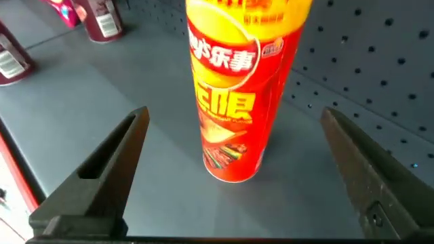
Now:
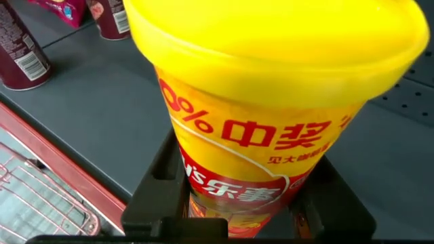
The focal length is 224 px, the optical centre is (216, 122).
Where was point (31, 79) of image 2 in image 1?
[7, 76]
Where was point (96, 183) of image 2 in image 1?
[29, 188]
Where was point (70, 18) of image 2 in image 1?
[67, 18]
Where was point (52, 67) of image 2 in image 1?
[33, 66]
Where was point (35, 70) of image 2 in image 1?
[11, 68]
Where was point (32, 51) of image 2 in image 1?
[7, 50]
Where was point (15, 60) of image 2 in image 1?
out of view
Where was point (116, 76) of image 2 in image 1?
[86, 80]
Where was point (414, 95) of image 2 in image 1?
[399, 139]
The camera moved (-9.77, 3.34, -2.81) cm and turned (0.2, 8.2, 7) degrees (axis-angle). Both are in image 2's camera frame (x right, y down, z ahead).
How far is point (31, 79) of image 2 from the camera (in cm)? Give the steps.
Match in image 1: (7, 76)
Lens distortion: small
With the camera's turn undone = (7, 76) rotated by (-0.2, -8.2, -7) degrees = (-68, 101)
Parallax in x = -68 − 31 = -99 px
Pixels from centre = -68 − 216 = -284 px
Depth = (focal length × move right − pixels from centre × move ahead) ÷ parallax = (224 × (-9.77) − (-284) × (-2.81)) ÷ (-99) = (-2188.48 − 798.04) ÷ (-99) = -2986.52 ÷ (-99) = 30.2 cm
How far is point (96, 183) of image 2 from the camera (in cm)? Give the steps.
Match in image 1: (29, 188)
Lens distortion: small
With the camera's turn undone = (29, 188) rotated by (-0.2, -8.2, -7) degrees = (-22, 226)
Parallax in x = -22 − 96 = -118 px
Pixels from centre = -22 − 216 = -238 px
Depth = (focal length × move right − pixels from centre × move ahead) ÷ parallax = (224 × (-9.77) − (-238) × (-2.81)) ÷ (-118) = (-2188.48 − 668.78) ÷ (-118) = -2857.26 ÷ (-118) = 24.2 cm
